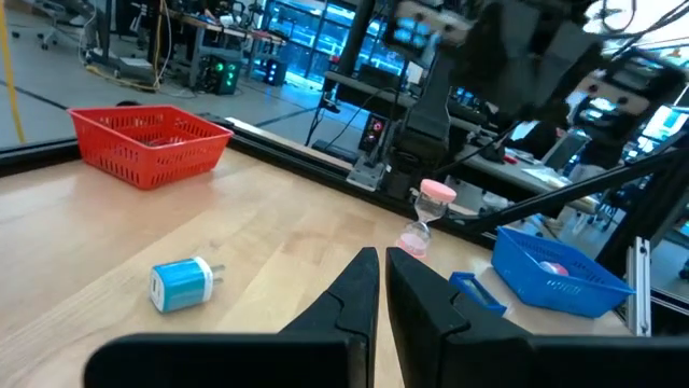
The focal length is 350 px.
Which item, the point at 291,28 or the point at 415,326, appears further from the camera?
the point at 291,28

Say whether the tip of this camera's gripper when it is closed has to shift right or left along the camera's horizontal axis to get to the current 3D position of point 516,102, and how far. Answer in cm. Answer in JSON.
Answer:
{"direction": "right", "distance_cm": 8.8}

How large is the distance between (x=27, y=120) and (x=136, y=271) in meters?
2.76

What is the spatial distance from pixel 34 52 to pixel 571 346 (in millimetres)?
4904

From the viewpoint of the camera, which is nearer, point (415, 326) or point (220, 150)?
point (415, 326)

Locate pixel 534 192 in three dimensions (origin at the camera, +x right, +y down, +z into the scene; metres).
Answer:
(0.457, -0.013, 0.846)

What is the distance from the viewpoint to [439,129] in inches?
21.19

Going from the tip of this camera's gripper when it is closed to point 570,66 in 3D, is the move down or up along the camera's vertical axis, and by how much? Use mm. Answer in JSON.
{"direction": "up", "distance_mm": 96}

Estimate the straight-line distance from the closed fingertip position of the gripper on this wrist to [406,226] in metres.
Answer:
0.34

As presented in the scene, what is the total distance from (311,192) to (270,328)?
11.35 inches

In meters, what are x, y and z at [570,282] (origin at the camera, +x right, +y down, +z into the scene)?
(0.271, 0.104, 0.421)

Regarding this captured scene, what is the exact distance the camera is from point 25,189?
313 millimetres

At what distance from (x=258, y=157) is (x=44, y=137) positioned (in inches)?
90.19

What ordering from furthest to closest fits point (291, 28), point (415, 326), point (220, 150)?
point (291, 28)
point (220, 150)
point (415, 326)

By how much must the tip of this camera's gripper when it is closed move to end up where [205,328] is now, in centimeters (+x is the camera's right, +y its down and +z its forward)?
(-11.1, 7.3, 13.5)

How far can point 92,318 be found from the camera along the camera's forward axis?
222 millimetres

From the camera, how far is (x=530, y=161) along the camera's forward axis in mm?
1169

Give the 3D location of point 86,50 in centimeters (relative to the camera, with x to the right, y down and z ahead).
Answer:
(-263.4, -148.9, 348.1)

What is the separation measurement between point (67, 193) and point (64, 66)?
420.8 centimetres

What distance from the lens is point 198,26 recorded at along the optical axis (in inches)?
142.07

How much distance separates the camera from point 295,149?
63.6cm

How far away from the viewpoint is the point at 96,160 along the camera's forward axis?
0.38 m

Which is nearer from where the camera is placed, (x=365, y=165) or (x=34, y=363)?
(x=34, y=363)

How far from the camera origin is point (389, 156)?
22.87 inches

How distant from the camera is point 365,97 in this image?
969 millimetres

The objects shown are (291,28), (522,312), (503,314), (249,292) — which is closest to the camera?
(249,292)

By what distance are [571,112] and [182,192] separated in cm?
38.7
